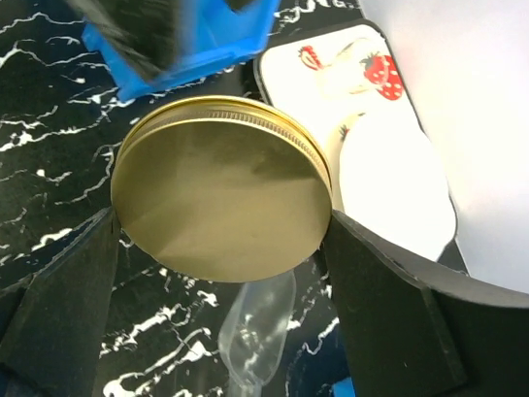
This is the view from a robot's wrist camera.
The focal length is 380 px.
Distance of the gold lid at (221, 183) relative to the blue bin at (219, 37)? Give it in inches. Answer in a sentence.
The straight-line distance between the blue bin at (219, 37) and the gold lid at (221, 183) is 12.4 inches.
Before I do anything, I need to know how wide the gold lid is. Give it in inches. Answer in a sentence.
The width of the gold lid is 3.0 inches.
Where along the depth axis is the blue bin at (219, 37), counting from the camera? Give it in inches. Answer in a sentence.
The distance from the camera to the blue bin at (219, 37) is 16.1 inches.
